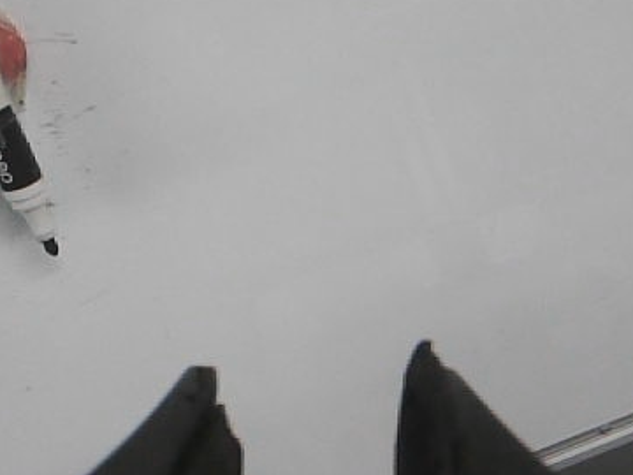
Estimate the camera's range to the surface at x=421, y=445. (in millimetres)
About 111 mm.
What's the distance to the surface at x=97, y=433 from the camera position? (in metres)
About 0.376 m.
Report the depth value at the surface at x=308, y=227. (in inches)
About 14.2 in.
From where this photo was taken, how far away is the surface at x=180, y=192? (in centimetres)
About 34.0 cm.
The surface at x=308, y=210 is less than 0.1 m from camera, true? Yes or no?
No.
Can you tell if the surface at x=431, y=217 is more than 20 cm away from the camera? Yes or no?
Yes.
